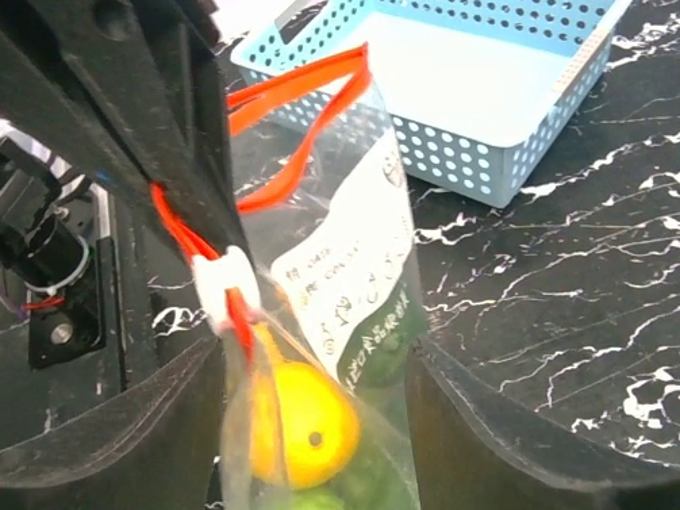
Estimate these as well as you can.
Prompt: I'd like the distance from the camera to the surface at column 227, row 273. I need it in m. Roughly is fine.
Response: It's about 0.16 meters away.

Prompt: What depth would a depth sensor at the camera report for the surface at column 450, row 241, in m? Roughly is fine.
Response: Looks like 0.48 meters.

Prompt: Which is closer: the surface at column 553, row 123, the surface at column 623, row 322?
Response: The surface at column 623, row 322 is closest.

Prompt: How far does the surface at column 603, row 271 lie from the point of view of this shot, in m? Roughly is fine.
Response: Roughly 0.43 meters from the viewpoint.

Prompt: What's the straight distance from the surface at column 553, row 123 over to the surface at column 623, row 322, in m? Roughly is fine.
Response: Around 0.16 meters.

Prompt: Given the surface at column 69, row 129 and the surface at column 629, row 204, return the one closer to the camera.
Response: the surface at column 69, row 129

Prompt: Based on this photo, what's the distance between the surface at column 629, row 204 and the surface at column 227, row 273, in m? Roughly is fine.
Response: About 0.40 meters, straight-line.

